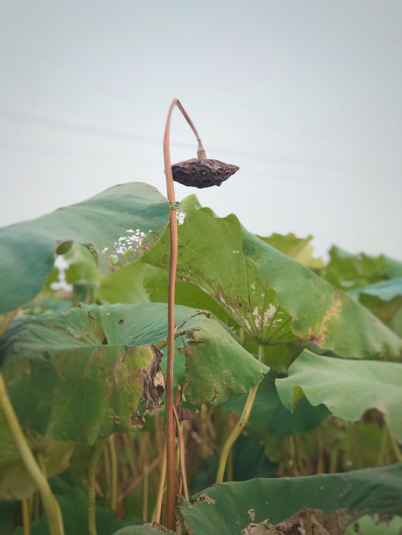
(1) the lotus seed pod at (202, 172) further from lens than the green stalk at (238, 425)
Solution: No.
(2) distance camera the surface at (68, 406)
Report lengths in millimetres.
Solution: About 895 millimetres.
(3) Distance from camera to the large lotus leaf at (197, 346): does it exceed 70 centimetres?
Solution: Yes.
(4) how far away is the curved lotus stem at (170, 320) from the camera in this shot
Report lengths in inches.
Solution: About 35.9 inches.
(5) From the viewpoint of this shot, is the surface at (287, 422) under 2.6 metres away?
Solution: Yes.
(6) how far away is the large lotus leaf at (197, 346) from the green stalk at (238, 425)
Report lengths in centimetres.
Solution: About 21.8 centimetres.
